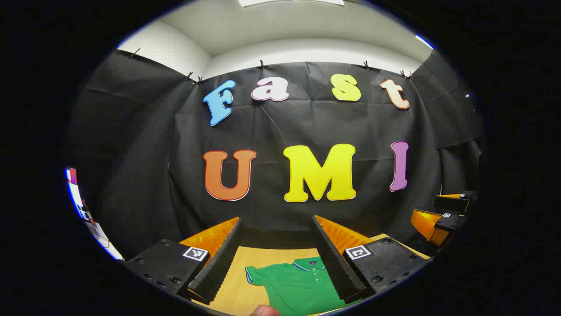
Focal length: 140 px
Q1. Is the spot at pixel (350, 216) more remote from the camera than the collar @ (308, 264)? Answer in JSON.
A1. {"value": true}

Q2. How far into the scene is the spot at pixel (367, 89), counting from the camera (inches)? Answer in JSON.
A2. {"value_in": 26.2}

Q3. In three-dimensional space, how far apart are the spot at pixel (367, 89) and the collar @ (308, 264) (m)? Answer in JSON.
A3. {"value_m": 1.171}

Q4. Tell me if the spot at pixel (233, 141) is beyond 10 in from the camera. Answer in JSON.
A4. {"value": true}

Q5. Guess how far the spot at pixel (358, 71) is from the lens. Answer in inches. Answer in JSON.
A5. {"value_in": 27.9}

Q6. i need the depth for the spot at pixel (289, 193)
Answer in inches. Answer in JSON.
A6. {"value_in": 25.0}

